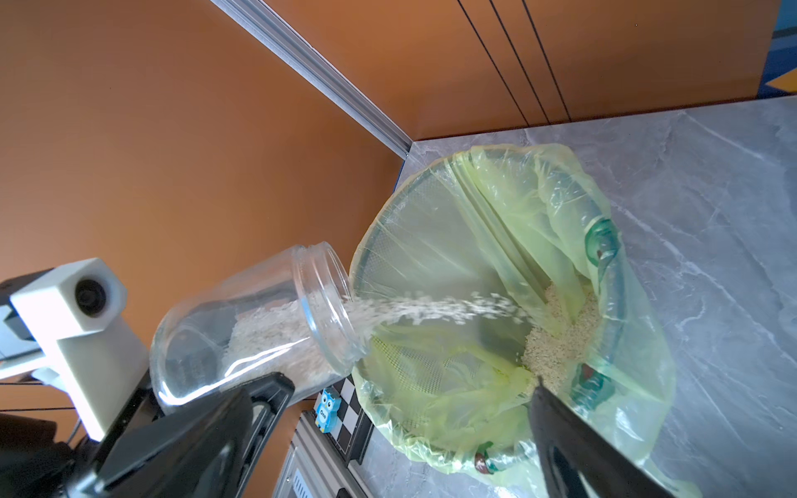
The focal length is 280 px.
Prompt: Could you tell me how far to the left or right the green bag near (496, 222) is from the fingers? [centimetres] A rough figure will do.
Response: right: 11 centimetres

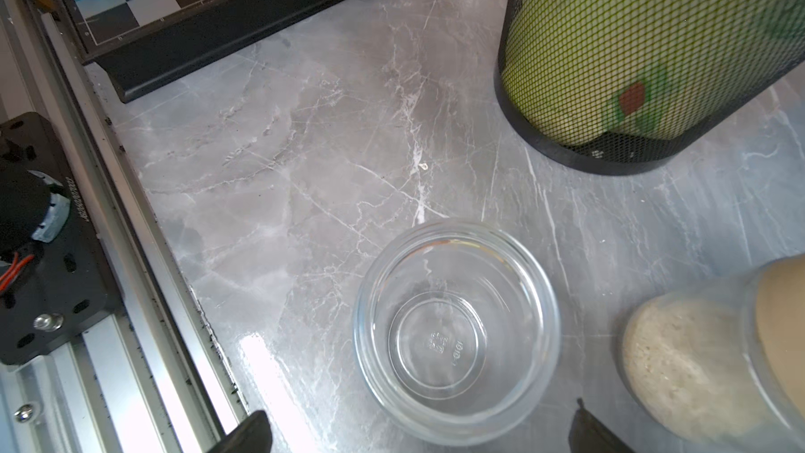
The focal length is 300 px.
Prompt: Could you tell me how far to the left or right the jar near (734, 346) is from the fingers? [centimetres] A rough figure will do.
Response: right: 13 centimetres

